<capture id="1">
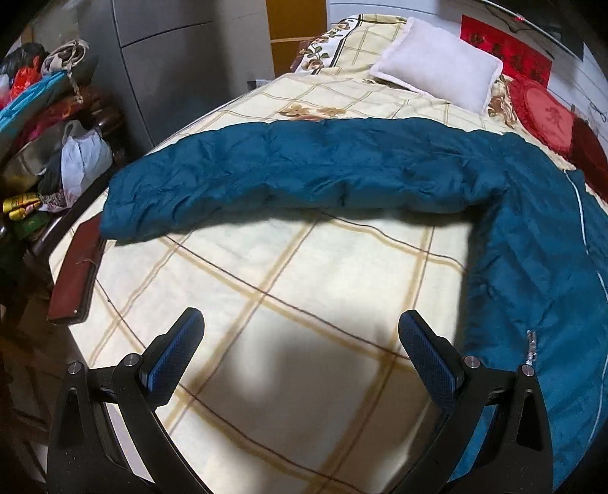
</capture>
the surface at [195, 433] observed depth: 11.0 centimeters.
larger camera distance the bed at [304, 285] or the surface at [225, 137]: The surface at [225, 137].
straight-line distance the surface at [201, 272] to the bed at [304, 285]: 8.9 centimeters.
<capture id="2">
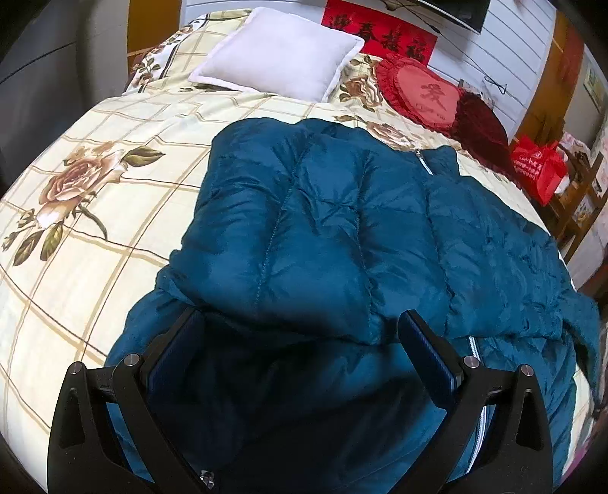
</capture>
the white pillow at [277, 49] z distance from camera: 46.6 centimeters.
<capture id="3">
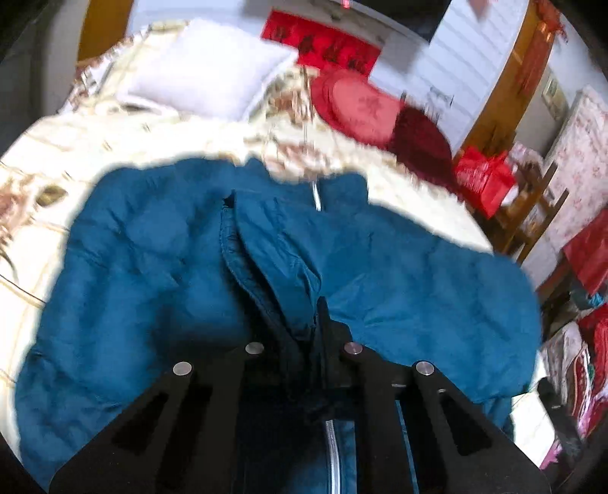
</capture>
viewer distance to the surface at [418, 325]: 18.6 centimeters.
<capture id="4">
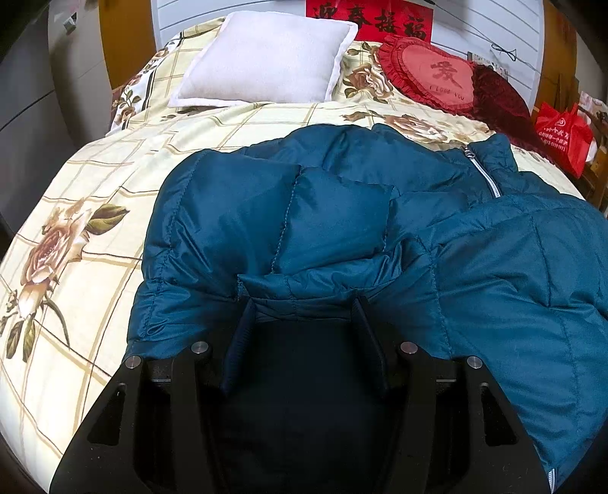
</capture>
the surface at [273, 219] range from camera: 11.5 centimeters.
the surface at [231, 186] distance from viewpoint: 11.3 centimeters.
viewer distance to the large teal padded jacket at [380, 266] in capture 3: 21.9 centimeters.
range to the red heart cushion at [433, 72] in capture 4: 54.0 centimeters.
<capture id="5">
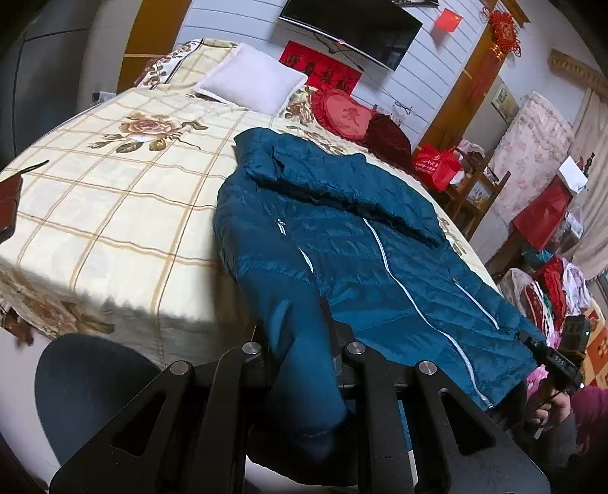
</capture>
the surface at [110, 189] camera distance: 25.5 centimeters.
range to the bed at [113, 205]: 24.1 centimeters.
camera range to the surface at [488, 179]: 117.6 centimeters.
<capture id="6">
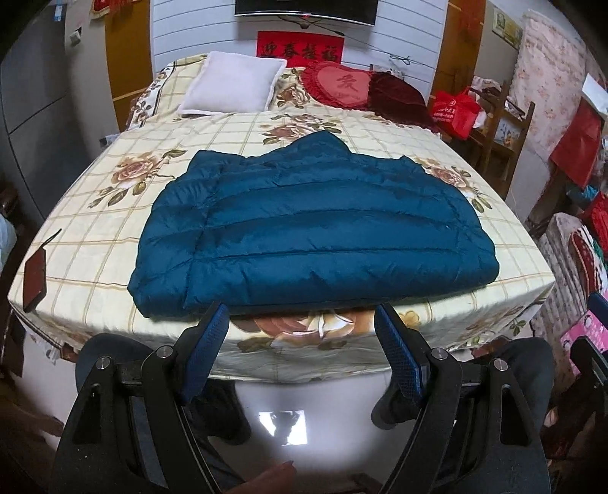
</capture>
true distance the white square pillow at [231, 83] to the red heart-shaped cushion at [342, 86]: 60.3 centimeters.
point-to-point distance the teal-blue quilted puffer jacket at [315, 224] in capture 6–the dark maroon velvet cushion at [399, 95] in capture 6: 136.1 centimeters.
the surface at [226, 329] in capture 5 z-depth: 21.1 centimeters.
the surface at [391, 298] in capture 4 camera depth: 11.3 centimeters.
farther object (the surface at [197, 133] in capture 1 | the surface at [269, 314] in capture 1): The surface at [197, 133] in capture 1.
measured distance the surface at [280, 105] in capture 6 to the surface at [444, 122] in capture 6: 98.4 centimeters.
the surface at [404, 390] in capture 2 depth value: 10.8 centimeters.
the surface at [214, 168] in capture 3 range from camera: 23.4 centimeters.
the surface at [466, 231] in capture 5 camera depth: 146.9 centimeters.
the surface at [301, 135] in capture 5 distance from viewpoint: 77.9 centimeters.
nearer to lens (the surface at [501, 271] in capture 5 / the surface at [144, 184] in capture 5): The surface at [144, 184] in capture 5.
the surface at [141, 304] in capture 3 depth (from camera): 12.5 centimeters.
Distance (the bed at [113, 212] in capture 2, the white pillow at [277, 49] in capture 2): 59.0 centimeters.
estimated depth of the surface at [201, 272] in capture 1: 18.9 centimeters.
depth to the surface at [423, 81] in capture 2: 67.2 centimeters.
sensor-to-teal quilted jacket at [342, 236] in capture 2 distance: 15.1 centimeters.
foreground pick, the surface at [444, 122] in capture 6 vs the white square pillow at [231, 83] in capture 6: The white square pillow at [231, 83] in capture 6.
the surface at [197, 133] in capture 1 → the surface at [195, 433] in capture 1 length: 28.6 centimeters.
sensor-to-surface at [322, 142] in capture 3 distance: 66.6 centimeters.
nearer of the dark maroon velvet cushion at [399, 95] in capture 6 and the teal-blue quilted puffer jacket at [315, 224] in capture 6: The teal-blue quilted puffer jacket.
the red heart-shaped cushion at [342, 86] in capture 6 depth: 103.5 centimeters.
